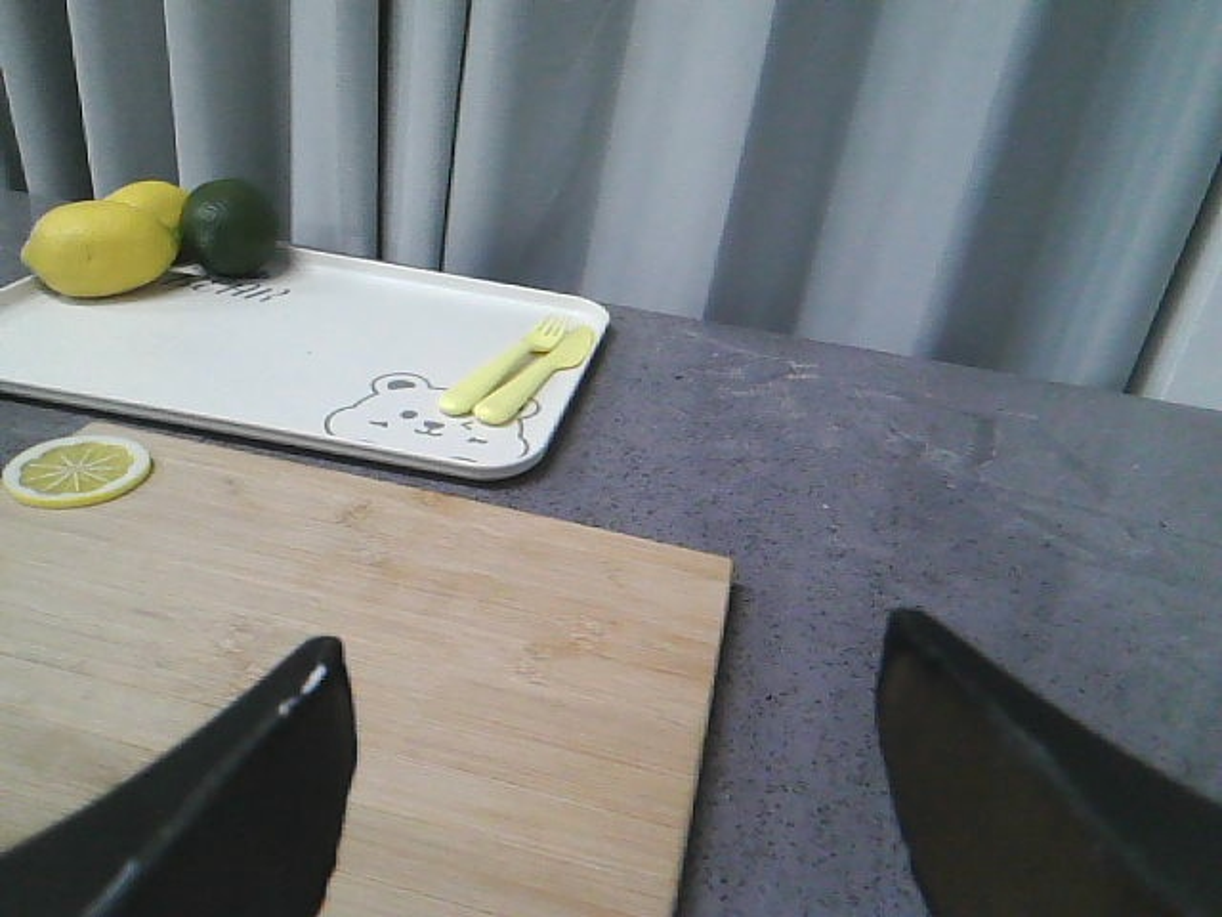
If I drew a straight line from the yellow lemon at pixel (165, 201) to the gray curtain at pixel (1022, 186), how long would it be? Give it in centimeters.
61.1 cm
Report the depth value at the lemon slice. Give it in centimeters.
42.5 cm
